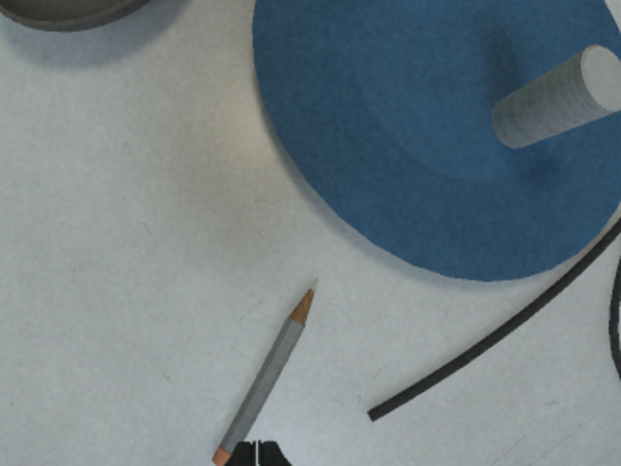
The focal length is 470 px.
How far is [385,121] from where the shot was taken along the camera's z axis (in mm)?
232

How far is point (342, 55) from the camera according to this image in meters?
0.23

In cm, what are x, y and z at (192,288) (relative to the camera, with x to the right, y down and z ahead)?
(-5.7, 2.7, 22.1)

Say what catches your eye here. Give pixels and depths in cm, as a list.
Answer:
- pencil (265, 379): 21.5 cm
- plate (425, 72): 23.6 cm
- cylinder (562, 98): 17.5 cm

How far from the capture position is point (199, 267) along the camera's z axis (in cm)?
22.2

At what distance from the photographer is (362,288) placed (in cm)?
23.2

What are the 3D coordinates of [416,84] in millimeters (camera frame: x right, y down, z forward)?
(57, -77, 235)

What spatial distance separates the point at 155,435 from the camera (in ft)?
0.71

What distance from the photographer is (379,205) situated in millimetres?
220

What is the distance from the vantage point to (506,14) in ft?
0.80

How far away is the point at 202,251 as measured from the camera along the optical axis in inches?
8.77
